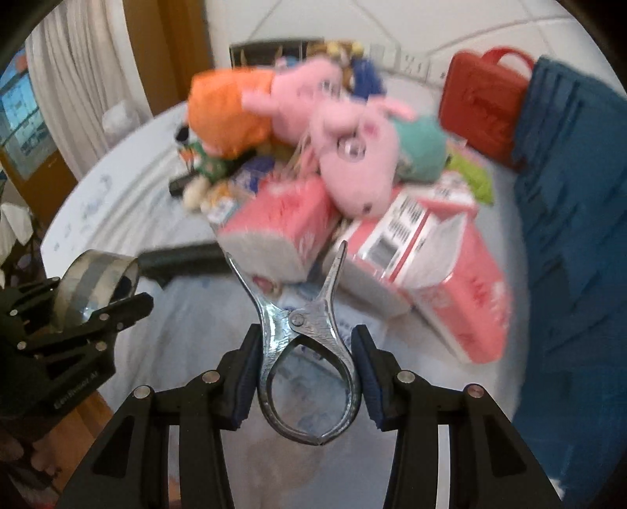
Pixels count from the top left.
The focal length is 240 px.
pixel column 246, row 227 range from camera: 19.5 cm.
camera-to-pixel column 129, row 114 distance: 89.8 cm.
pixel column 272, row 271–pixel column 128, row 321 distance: 12.8 cm.
